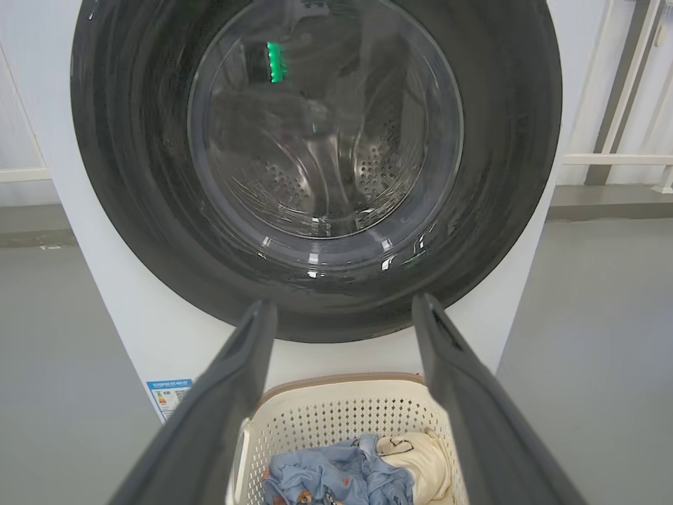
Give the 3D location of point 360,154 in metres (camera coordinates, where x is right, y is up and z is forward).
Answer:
(0.030, 0.119, 0.422)

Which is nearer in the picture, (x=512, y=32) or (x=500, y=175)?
(x=512, y=32)

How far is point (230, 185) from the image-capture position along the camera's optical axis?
0.413 meters

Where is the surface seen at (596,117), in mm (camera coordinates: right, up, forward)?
(1048, 543, 1306)

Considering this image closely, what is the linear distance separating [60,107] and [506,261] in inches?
21.59

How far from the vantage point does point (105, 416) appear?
630 millimetres

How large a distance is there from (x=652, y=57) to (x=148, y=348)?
188.3 centimetres

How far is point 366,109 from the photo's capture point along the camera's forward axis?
393 mm

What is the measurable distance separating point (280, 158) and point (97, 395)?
1.954ft

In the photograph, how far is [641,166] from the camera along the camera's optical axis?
146.6cm

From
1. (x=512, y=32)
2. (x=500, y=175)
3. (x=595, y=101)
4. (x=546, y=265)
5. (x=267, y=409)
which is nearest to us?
(x=512, y=32)

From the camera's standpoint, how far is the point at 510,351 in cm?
73.2

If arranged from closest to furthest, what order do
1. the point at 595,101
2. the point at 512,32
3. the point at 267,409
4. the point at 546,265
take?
the point at 512,32 → the point at 267,409 → the point at 546,265 → the point at 595,101

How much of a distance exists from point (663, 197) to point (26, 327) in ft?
7.353

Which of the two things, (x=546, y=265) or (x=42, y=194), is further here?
(x=42, y=194)

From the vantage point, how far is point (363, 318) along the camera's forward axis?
0.452m

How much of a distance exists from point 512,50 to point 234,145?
0.996 ft

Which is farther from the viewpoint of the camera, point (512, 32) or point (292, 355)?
point (292, 355)

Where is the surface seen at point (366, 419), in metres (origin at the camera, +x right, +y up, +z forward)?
(0.048, -0.262, 0.547)

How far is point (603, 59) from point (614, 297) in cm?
93.2

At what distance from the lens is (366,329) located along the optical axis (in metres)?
0.459

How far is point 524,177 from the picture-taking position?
36.9 cm

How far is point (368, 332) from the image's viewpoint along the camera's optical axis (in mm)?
462
